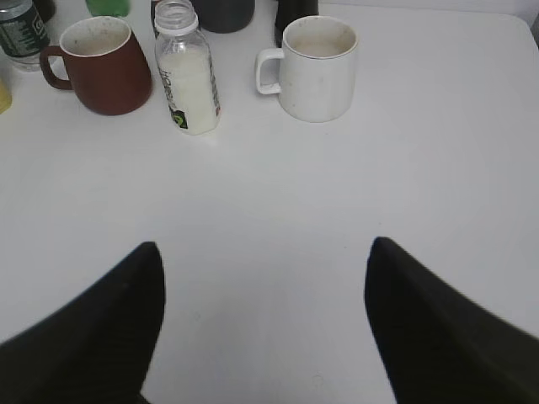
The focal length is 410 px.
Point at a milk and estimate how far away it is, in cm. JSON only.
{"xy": [187, 71], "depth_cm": 39.8}
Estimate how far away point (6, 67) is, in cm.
54.3
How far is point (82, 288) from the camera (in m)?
0.357
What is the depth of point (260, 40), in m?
0.578
